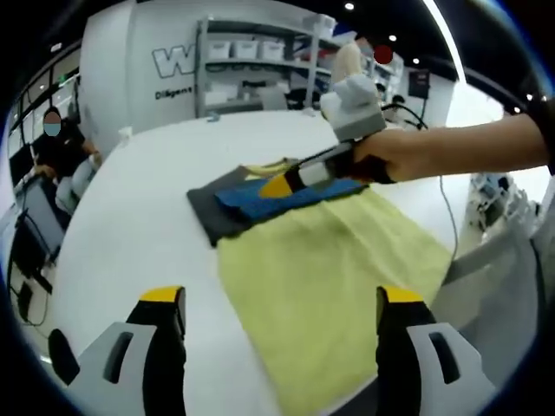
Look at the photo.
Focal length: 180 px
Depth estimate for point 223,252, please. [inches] It's roughly 9.1 inches from the lens.
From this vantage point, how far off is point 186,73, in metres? It's 1.758 metres away.
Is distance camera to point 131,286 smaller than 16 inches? yep
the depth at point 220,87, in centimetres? Estimated at 186.8 centimetres.
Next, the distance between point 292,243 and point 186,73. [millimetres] Best guess: 2733 millimetres.
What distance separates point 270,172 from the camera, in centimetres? That's 40.5 centimetres.
